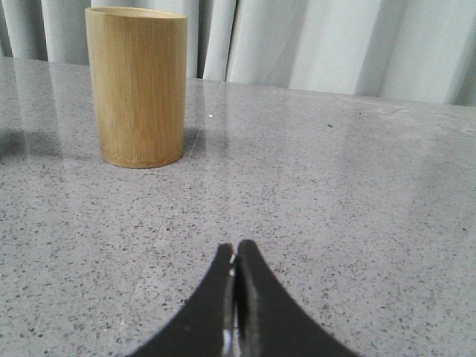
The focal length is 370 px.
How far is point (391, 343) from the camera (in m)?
0.190
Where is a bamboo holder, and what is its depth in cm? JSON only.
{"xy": [136, 44], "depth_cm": 28.4}
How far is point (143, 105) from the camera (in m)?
0.307
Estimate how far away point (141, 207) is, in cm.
27.8
